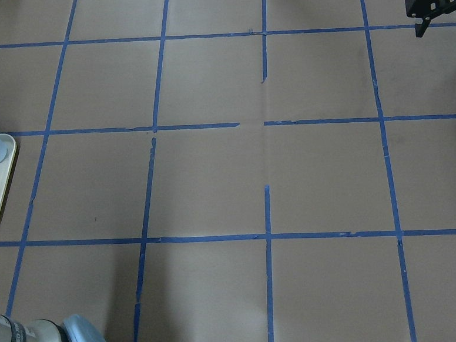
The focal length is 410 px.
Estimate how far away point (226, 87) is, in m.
0.929
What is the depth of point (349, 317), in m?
0.717
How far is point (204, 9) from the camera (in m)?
1.031
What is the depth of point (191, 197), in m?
0.827
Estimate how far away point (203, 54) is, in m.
0.966
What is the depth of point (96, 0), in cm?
105.3
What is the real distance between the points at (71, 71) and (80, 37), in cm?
9.8
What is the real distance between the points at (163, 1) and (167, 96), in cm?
27.8
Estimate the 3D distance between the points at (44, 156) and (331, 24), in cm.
71.0
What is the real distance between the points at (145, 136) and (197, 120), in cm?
11.7
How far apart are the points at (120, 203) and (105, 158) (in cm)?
10.4
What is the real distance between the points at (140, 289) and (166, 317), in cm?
7.0
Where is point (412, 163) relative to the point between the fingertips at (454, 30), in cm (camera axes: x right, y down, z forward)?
5.6, 19.7, 29.4
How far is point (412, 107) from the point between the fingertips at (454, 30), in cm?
35.9
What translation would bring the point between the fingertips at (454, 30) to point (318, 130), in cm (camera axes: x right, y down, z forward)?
-12.8, 13.1, 32.9
